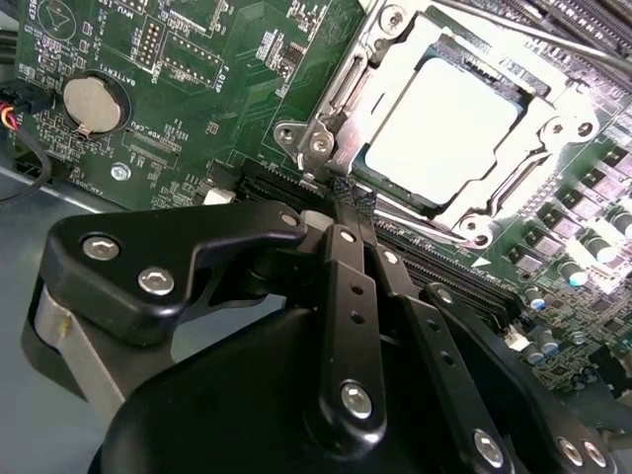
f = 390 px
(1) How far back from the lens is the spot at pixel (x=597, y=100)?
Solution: 0.135 m from the camera.
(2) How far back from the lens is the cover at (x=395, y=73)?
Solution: 0.127 m from the camera.
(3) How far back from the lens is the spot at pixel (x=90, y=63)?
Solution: 0.136 m from the camera.
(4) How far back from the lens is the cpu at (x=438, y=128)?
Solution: 0.136 m from the camera.
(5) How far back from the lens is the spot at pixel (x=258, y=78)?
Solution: 0.137 m from the camera.
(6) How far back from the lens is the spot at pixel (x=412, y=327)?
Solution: 0.090 m from the camera.
